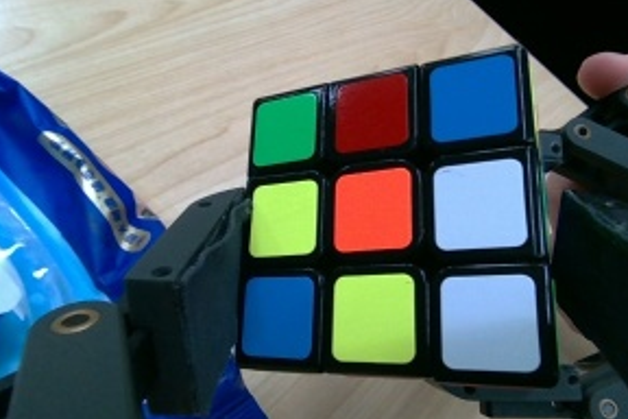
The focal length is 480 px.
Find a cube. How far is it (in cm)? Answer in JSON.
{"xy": [395, 223], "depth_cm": 9.3}
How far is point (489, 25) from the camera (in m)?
0.455
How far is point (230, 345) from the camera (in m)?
0.090
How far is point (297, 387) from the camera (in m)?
0.193
